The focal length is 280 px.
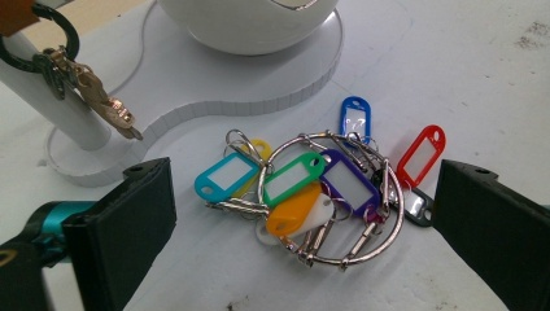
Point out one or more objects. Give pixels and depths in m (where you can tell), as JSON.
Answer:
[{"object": "big metal ring", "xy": [401, 211]}, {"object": "key", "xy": [97, 97], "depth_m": 0.138}]

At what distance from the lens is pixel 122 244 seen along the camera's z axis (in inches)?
2.45

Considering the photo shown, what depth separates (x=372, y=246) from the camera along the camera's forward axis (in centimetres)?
16.5

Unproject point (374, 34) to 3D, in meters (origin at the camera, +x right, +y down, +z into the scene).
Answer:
(0.091, -0.109, 0.253)

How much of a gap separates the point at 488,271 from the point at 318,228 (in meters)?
0.09

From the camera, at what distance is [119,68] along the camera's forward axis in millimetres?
220

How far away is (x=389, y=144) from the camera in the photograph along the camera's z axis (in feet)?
0.66

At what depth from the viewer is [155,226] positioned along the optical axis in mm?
76

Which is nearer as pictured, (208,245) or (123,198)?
(123,198)

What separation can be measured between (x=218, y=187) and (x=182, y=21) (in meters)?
0.11

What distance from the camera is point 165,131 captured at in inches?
7.72

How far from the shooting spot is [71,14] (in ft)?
0.89

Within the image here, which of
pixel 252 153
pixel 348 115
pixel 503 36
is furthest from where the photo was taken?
pixel 503 36

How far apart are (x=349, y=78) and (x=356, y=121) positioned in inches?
1.75

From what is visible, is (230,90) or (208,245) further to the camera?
(230,90)

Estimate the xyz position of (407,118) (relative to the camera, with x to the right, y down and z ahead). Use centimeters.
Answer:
(10.1, -2.7, 21.1)

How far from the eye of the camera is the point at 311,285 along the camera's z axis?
156 mm
